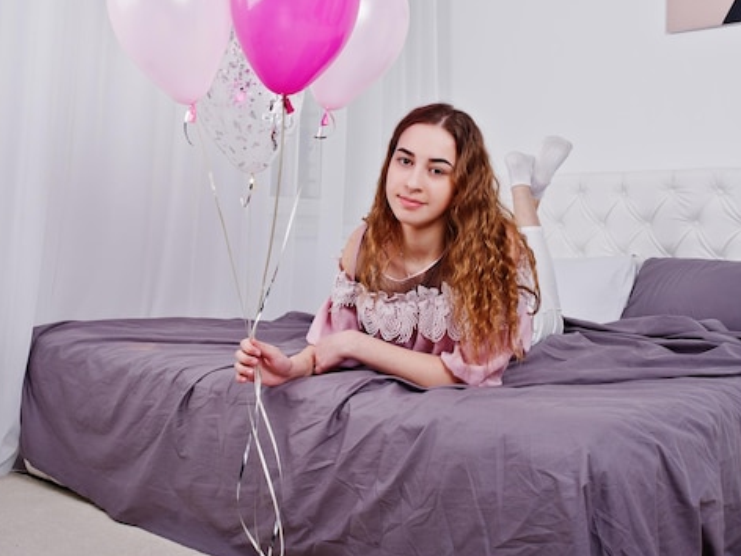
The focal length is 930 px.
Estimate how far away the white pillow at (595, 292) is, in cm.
327.7
